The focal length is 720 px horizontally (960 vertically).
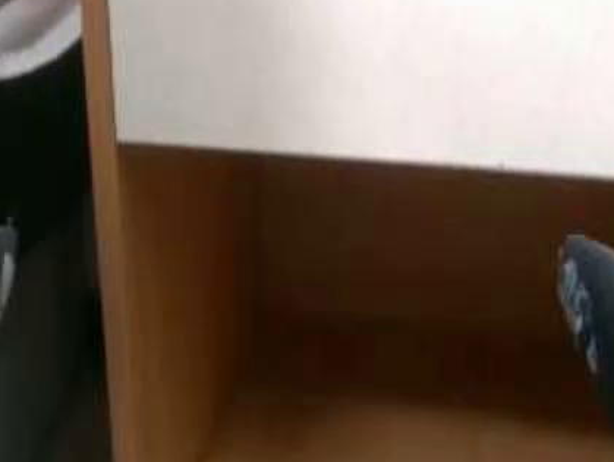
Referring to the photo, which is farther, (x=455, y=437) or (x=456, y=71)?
(x=455, y=437)

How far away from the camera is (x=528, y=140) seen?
0.916 feet

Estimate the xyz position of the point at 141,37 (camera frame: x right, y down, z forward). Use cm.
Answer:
(-7.1, -6.1, 29.9)

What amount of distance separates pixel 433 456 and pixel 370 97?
0.30 m

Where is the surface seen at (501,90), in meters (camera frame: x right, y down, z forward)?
(0.072, -0.039, 0.276)

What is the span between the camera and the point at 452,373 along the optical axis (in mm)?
608

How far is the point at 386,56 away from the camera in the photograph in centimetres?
28.0

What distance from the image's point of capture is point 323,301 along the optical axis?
67.9 cm

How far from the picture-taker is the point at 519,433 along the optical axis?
1.804 feet

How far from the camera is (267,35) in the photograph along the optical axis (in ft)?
0.94

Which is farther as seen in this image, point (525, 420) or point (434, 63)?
point (525, 420)

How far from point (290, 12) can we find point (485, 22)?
73mm

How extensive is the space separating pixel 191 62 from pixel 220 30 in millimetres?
17

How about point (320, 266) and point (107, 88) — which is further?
point (320, 266)

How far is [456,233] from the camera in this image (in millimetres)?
641

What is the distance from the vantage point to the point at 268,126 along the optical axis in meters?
0.29

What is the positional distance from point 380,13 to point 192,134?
0.287 ft

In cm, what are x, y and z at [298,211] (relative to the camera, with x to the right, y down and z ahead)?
(-1.0, -1.3, 65.9)

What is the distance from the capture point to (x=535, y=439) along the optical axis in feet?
1.78

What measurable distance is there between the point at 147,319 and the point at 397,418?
0.25m

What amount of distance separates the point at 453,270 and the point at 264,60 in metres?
0.40
